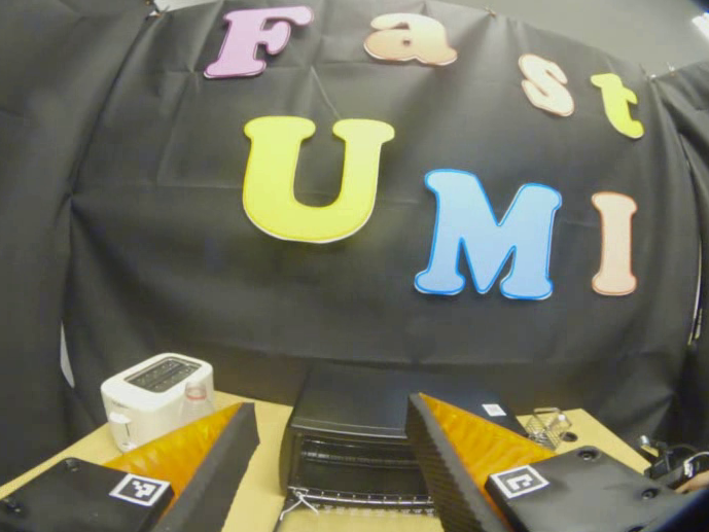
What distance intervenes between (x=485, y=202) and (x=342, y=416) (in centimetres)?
58.6

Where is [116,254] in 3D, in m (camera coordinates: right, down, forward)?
(-0.635, -0.030, 0.717)

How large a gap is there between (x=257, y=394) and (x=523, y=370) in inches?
27.23

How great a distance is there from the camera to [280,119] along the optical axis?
0.71m

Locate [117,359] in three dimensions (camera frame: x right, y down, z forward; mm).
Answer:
(-674, 318, 735)

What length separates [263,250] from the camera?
713 millimetres

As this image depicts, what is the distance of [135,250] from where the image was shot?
716 millimetres

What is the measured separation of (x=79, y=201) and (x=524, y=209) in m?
1.20

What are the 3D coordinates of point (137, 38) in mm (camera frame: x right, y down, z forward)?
(-732, -908, 683)

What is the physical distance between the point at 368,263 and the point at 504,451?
24.73 inches

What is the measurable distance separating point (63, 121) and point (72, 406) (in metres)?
1.03

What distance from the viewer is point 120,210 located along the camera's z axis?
703 mm

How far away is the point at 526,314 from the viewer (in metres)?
0.71

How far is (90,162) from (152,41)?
538 mm

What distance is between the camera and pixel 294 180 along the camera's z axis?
0.73m

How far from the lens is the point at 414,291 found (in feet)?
2.35

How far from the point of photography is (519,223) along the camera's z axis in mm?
700

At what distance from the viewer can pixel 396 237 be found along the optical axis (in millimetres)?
711
